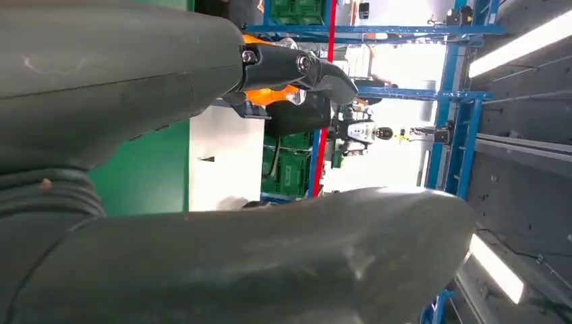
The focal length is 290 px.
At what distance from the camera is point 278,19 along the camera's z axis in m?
2.630
